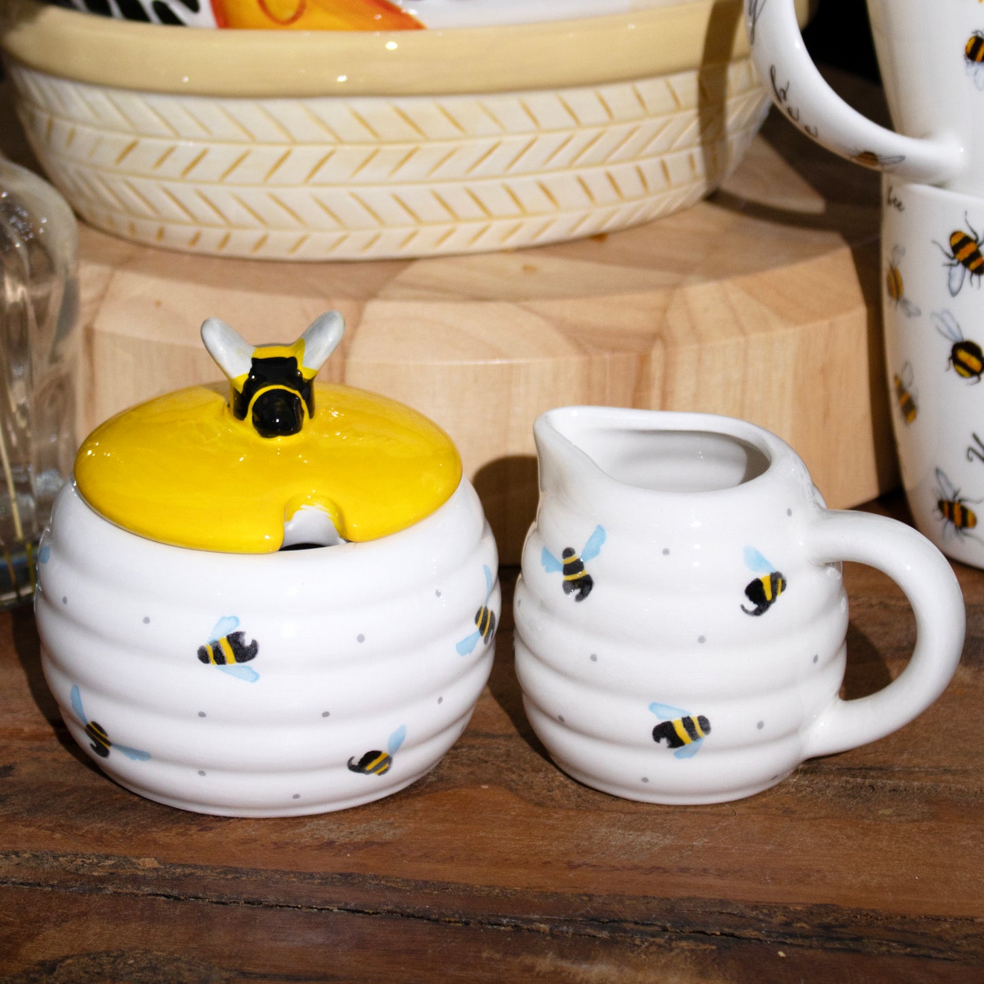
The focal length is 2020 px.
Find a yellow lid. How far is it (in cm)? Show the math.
Location: (276, 471)
Edge pixels: (75, 462), (453, 445)
Apparent size = √((453 - 75)² + (462 - 445)²) = 378 px
Actual size ≈ 8.6 cm
Depth = focal length × actual size / apparent size = 2020 × 8.6 / 378 = 46.0 cm
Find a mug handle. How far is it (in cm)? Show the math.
Location: (927, 610)
Edge pixels: (884, 736), (895, 519)
Apparent size = √((895 - 884)² + (736 - 519)²) = 217 px
Actual size ≈ 4.9 cm
Depth = focal length × actual size / apparent size = 2020 × 4.9 / 217 = 45.6 cm
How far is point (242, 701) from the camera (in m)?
0.447
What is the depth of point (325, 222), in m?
0.581
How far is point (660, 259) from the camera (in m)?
0.608
